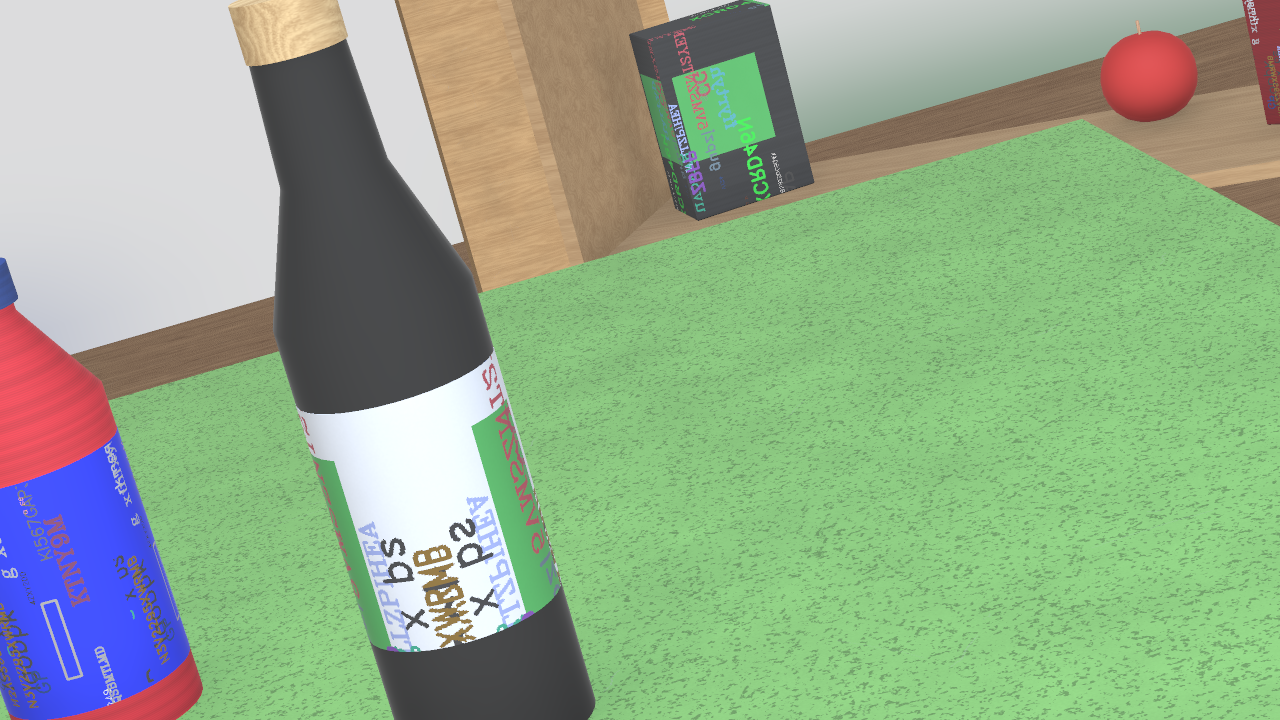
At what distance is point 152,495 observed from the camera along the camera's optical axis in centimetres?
116.5

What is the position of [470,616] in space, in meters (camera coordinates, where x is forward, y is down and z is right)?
(0.781, 0.074, -0.049)

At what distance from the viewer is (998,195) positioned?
1.28 meters

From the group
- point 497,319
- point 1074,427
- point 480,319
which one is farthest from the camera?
point 497,319

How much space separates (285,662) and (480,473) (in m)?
0.18

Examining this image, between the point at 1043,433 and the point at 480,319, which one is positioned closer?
the point at 480,319

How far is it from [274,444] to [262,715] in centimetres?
32.1

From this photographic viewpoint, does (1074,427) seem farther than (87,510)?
Yes

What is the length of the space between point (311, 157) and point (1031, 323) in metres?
0.40

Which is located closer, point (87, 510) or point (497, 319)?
point (87, 510)

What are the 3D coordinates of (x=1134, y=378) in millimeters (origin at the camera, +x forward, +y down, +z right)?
(975, 7, 178)

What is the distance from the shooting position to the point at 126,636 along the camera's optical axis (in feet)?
2.90

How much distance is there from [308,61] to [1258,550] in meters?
0.31

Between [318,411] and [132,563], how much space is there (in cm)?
14.7

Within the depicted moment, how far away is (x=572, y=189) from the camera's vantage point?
6.578ft

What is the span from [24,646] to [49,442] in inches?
2.74

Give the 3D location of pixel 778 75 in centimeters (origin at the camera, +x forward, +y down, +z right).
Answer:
(207.0, -21.8, 10.6)

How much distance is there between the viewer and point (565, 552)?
0.96 m

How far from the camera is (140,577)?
890 mm

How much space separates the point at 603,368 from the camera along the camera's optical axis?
1.17 meters

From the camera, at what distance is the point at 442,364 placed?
766mm

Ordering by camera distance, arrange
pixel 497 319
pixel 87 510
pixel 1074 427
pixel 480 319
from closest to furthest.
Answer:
pixel 480 319, pixel 87 510, pixel 1074 427, pixel 497 319

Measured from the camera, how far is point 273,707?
0.89 metres
